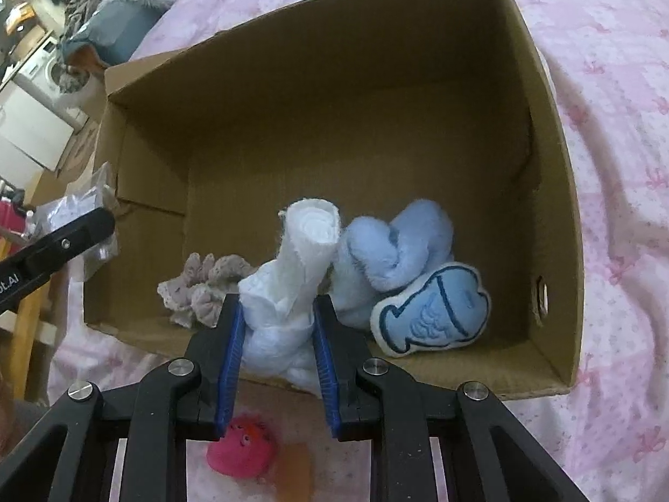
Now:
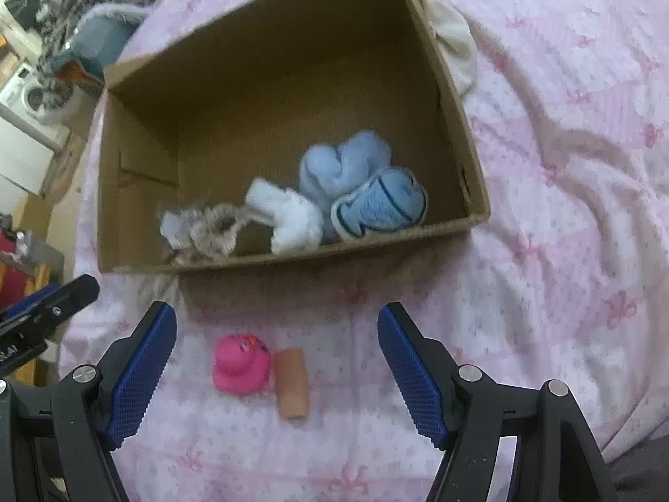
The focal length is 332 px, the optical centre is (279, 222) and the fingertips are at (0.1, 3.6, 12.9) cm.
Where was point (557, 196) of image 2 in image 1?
[620, 302]
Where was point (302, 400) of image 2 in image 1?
[303, 500]
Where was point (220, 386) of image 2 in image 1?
[215, 468]
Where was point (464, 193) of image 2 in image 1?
[532, 305]
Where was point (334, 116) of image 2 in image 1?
[383, 165]
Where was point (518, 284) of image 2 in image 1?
[563, 415]
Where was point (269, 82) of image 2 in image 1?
[306, 106]
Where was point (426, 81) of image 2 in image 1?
[510, 139]
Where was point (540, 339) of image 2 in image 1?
[567, 470]
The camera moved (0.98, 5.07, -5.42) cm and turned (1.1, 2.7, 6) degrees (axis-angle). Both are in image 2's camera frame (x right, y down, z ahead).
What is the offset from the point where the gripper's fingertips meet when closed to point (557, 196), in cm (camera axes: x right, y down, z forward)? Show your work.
In image 1: (620, 302)
Lens distortion: too large to triangulate
Depth ≈ 18.3 cm
Right of the camera ≈ 20.9 cm
Down from the camera ≈ -1.9 cm
From the fingertips = (right, down, depth) - fingertips = (20.9, -1.9, 18.3) - (0.1, 3.6, 12.9) = (20.8, -5.5, 5.4) cm
Is that point where the fingertips would close? no
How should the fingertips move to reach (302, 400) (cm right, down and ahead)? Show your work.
In image 1: (303, 500)
Lens distortion: too large to triangulate
Depth ≈ 20.3 cm
Right of the camera ≈ 1.6 cm
Down from the camera ≈ 12.2 cm
From the fingertips = (right, down, depth) - fingertips = (1.6, 12.2, 20.3) - (0.1, 3.6, 12.9) = (1.5, 8.6, 7.4) cm
Is that point where the fingertips would close? no
